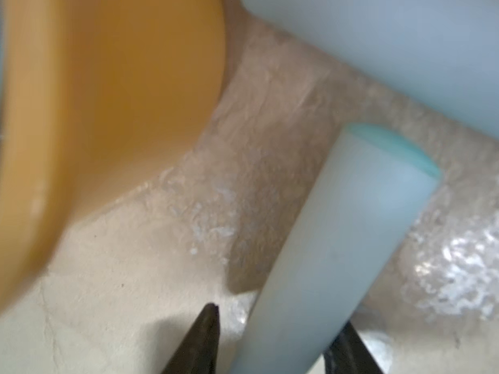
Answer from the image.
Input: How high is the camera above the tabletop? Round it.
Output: It's 0.09 metres up.
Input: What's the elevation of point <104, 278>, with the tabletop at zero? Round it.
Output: It's 0.00 metres up.
